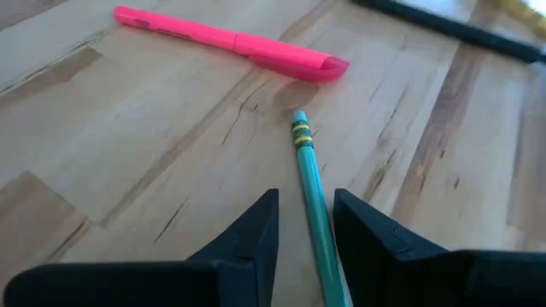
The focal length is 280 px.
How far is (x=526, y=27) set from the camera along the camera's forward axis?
17.6 cm

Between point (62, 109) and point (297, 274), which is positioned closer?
point (297, 274)

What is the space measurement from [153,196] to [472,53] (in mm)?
184

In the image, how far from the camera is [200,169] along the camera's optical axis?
0.11 meters

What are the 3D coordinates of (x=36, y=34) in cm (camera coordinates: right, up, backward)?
(-12.1, 6.0, -13.7)

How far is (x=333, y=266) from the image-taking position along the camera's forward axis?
94 millimetres

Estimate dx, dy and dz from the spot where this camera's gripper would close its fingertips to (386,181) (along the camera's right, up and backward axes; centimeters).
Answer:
(3.4, 0.8, -0.4)

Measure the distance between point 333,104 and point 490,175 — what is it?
74mm

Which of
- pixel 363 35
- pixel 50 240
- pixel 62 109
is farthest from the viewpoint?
pixel 363 35

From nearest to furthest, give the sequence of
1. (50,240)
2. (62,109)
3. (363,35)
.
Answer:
(50,240)
(62,109)
(363,35)

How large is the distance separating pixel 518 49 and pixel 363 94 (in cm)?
10.1

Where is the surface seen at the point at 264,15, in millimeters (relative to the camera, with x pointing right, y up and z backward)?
(-8, 83, -165)

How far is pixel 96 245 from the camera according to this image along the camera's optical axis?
9.2cm

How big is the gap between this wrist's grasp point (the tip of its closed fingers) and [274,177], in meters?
0.01

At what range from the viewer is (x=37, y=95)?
11.9 centimetres

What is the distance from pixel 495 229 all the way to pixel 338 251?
6.5cm

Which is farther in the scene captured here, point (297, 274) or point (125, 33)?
point (125, 33)

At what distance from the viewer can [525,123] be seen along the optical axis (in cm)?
13.5

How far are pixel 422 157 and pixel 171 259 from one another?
10.8 centimetres

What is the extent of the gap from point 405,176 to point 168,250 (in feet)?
0.31

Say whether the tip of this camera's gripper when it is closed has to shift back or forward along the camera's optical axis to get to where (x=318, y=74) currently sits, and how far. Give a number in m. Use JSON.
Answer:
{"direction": "forward", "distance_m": 0.024}

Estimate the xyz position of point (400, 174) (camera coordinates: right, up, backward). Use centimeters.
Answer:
(5.1, -0.8, -11.5)

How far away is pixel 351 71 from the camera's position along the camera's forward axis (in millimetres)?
145

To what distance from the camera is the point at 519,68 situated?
155 mm

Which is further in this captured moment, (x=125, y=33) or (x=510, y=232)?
(x=125, y=33)

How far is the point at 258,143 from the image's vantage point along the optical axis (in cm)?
11.8

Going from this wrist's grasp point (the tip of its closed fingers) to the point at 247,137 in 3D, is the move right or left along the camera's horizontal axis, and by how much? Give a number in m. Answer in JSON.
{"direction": "left", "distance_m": 0.024}
